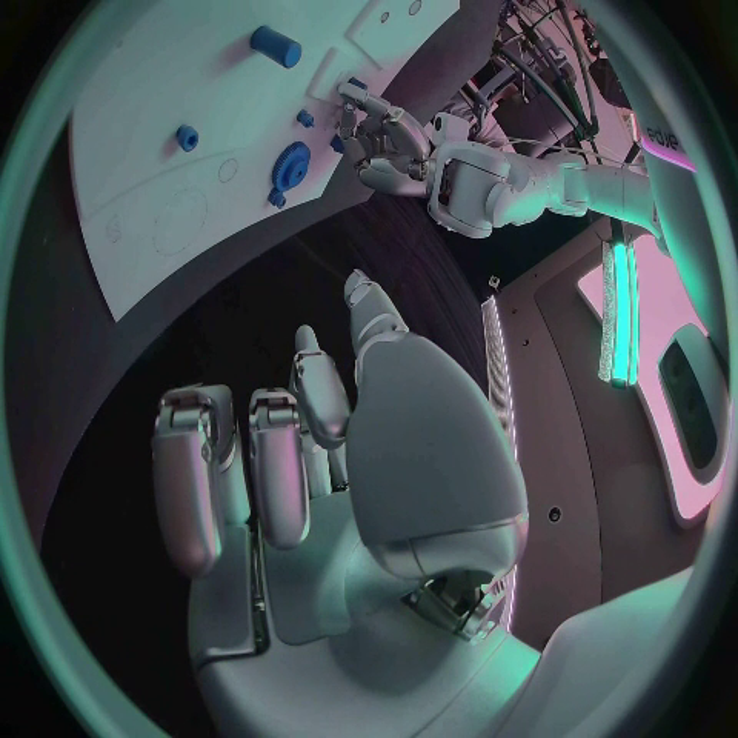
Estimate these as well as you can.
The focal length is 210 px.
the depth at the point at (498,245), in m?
2.150 m

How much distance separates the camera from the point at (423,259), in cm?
172.5 cm

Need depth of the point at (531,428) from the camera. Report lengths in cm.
116.0 cm

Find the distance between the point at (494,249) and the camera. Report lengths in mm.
2199 mm

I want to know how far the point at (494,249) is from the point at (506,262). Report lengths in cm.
22.1 cm

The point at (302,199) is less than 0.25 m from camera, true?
no

